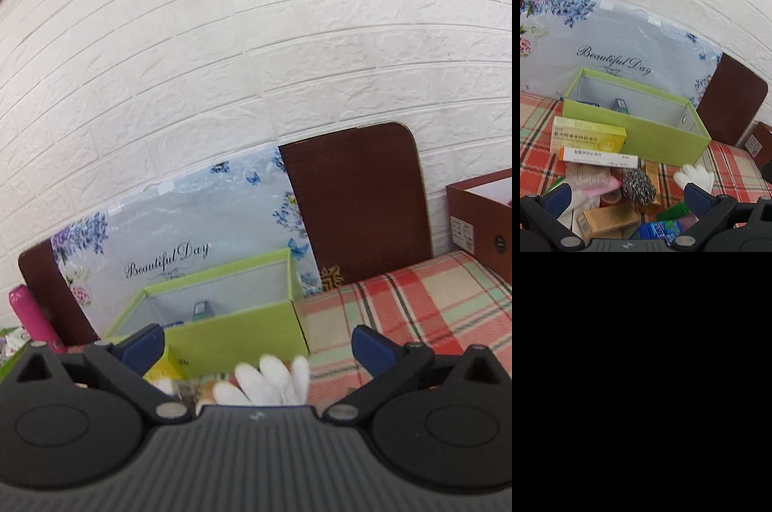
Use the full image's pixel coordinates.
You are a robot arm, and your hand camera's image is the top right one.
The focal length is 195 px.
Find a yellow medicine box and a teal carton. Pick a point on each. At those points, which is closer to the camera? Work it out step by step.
Yellow medicine box: at (588, 136), depth: about 30.7 cm
Teal carton: at (620, 106), depth: about 44.0 cm
Depths: 30.7 < 44.0
Closer: yellow medicine box
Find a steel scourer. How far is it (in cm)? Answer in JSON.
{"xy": [639, 187], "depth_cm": 25.0}
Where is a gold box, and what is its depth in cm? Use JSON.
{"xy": [610, 219], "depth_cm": 22.6}
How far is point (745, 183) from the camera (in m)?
0.438
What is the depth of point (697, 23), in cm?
38.4
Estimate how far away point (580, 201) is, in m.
0.239
